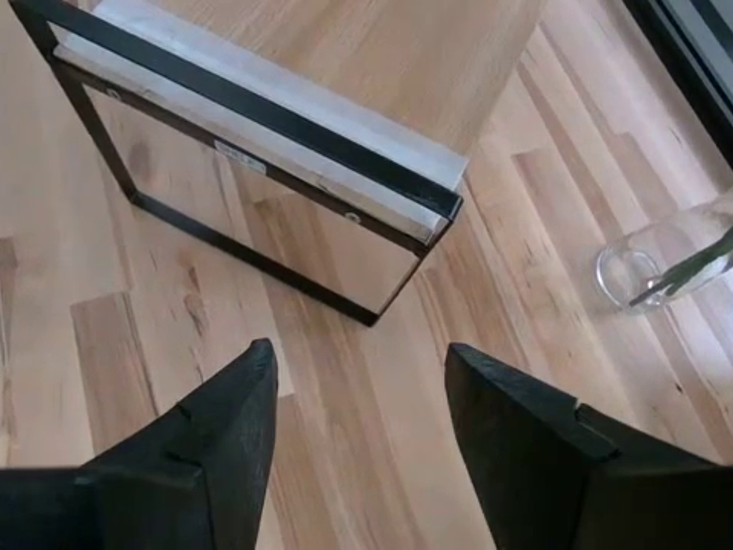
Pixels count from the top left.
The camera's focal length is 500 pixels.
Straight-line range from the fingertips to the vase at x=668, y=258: 34.1 centimetres.
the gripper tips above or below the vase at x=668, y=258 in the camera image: Below.
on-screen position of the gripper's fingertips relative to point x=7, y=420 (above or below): Above.
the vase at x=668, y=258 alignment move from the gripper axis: Right 23.7 centimetres, down 5.6 centimetres.
